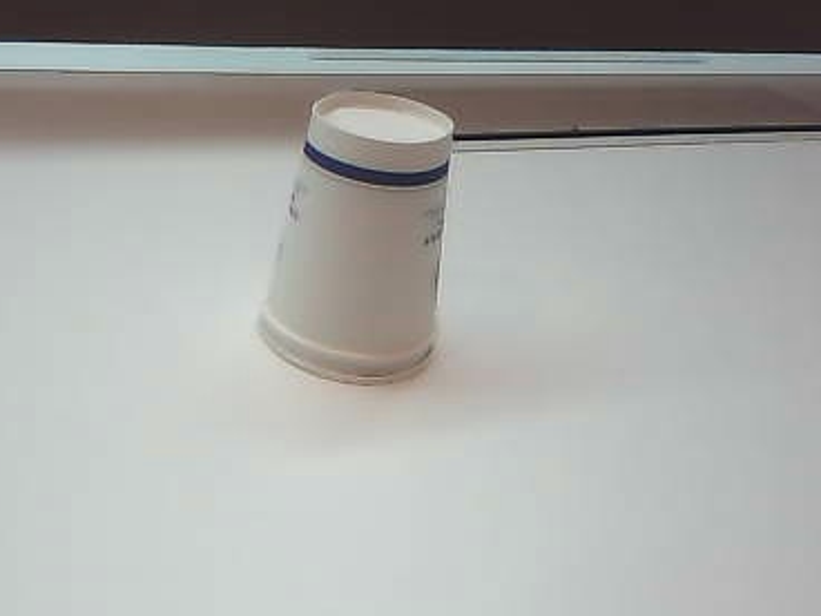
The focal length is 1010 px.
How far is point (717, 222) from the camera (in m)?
0.60
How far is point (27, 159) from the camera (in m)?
0.54
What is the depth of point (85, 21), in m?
0.64
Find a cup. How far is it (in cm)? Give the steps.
Position in the image: (353, 297)
Opposite edges: (335, 379), (405, 100)
Size in the image = sqrt((405 - 335)^2 + (379 - 100)^2) = 288 px
Physical size: about 11.1 cm
Depth = focal length * physical size / size in the image = 1010 * 11.1 / 288 = 38.9 cm
